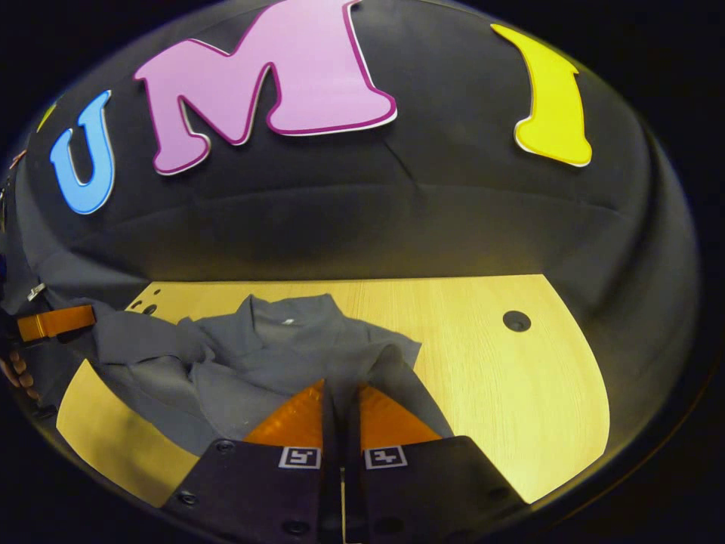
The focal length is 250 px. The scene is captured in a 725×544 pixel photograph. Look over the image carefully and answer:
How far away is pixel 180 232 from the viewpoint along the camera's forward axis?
380 millimetres

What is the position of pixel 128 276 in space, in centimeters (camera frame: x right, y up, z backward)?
(-79.0, -1.2, -53.8)

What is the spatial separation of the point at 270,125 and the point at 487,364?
473 mm

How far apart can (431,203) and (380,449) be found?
33.9cm

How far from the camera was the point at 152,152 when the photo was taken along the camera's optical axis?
227 mm

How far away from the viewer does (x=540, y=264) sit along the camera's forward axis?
0.429 meters

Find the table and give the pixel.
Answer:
[498, 378]

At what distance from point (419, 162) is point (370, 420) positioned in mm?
308

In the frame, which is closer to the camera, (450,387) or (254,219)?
(450,387)

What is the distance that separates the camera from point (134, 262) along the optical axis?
0.479 m

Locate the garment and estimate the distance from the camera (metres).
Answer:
(273, 341), 0.373 metres

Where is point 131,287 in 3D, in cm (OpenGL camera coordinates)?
(-79.5, -5.5, -55.1)

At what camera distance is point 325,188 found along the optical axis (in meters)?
0.316

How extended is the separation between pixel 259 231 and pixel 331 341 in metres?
0.243

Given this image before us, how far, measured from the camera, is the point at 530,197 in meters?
0.300

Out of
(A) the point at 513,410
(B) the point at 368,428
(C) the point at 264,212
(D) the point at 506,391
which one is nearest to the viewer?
(B) the point at 368,428

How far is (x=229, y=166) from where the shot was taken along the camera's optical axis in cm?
27.4

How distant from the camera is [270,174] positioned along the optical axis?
293 millimetres

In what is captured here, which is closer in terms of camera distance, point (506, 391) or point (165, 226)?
point (506, 391)
